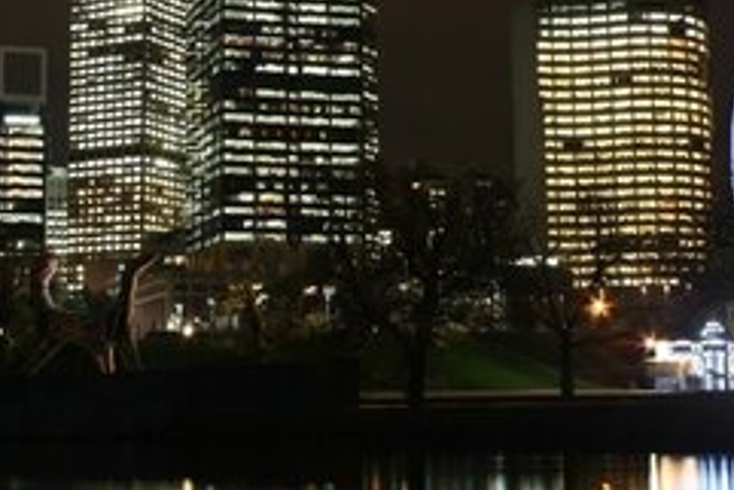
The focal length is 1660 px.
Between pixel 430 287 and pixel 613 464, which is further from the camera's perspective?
pixel 430 287

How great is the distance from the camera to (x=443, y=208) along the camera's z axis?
73155 millimetres

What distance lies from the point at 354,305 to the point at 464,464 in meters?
28.0

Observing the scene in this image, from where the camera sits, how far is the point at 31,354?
70.5 metres

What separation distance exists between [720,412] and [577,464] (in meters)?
7.69

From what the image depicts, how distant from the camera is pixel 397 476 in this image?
1633 inches

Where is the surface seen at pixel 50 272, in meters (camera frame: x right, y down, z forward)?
(-13.44, 1.18, 69.80)

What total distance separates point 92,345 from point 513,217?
78.5ft

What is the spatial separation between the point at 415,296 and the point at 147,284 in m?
12.3

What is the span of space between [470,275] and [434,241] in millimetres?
2248

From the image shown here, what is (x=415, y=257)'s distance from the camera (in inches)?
2824

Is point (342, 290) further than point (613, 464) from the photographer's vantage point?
Yes

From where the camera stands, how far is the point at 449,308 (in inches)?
2955

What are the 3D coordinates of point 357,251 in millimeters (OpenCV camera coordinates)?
(-457, 270, 78386)

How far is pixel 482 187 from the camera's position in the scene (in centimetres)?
7566

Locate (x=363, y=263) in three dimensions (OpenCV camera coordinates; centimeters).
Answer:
(-17, 81, 7543)

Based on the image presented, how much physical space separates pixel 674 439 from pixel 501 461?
621cm

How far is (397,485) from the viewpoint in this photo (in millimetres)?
38595

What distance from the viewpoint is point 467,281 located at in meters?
71.6

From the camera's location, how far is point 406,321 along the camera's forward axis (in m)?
75.3
